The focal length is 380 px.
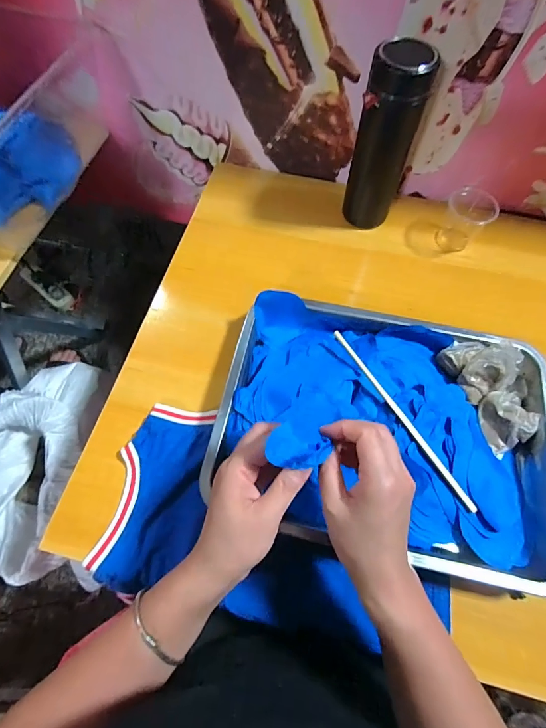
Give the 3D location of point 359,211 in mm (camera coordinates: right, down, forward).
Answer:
(132, -235, 579)

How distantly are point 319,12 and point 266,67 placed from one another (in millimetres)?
93

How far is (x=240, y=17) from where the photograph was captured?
482mm

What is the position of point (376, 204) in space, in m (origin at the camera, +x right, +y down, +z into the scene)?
(0.156, -0.240, 0.568)

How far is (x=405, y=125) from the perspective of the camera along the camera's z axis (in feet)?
1.55

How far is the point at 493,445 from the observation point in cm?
43.2

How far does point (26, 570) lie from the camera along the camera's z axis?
0.59 meters

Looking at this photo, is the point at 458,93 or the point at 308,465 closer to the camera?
the point at 308,465

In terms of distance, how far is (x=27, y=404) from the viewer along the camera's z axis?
26.62 inches

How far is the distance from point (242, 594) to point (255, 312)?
303mm

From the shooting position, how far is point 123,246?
1.15 m

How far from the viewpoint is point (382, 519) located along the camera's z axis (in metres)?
0.26

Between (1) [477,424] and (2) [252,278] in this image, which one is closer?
(1) [477,424]

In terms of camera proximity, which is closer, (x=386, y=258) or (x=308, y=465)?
(x=308, y=465)

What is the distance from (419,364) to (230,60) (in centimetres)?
49.6

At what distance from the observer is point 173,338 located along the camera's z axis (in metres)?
0.49

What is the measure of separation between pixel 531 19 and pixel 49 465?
0.89 metres

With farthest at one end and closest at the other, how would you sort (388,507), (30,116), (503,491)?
(30,116) > (503,491) > (388,507)

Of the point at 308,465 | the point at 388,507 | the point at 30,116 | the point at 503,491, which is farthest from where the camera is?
the point at 30,116

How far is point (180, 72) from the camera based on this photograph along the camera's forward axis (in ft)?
1.84

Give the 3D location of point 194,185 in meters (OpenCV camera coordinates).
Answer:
(-0.152, -0.347, 0.731)

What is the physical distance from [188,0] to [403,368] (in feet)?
1.79

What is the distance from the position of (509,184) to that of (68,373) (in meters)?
0.89
